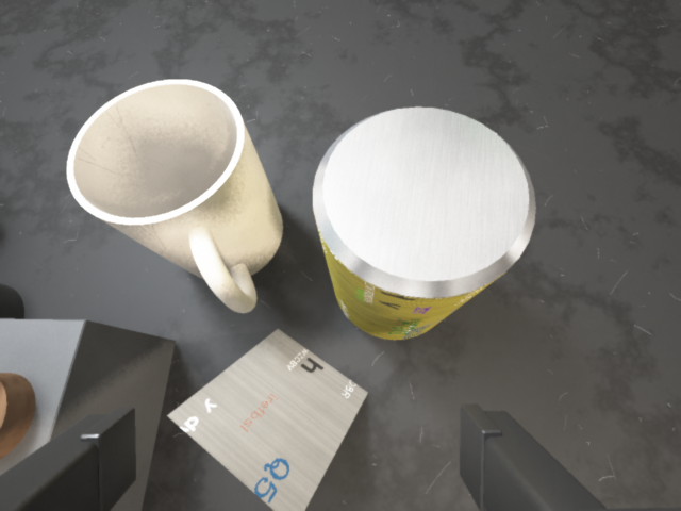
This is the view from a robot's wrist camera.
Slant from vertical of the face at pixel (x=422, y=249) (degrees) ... 90 deg
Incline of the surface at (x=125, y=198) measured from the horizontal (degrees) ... 89 deg
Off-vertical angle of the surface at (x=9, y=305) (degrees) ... 0 deg
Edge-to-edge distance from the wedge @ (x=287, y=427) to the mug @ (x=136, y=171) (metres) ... 0.022 meters
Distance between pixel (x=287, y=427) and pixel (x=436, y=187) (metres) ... 0.123 meters
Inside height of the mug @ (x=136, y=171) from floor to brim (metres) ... 0.088 meters
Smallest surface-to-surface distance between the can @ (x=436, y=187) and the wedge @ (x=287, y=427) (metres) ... 0.028 meters
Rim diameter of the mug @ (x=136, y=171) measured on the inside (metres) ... 0.074 meters
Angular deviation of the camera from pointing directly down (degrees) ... 22 deg
